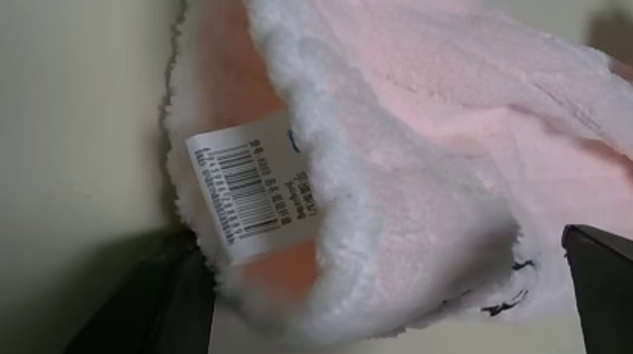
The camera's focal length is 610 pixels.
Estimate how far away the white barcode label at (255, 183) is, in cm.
11.7
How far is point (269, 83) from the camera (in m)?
0.12
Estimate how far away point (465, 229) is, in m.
0.12
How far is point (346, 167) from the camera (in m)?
0.10
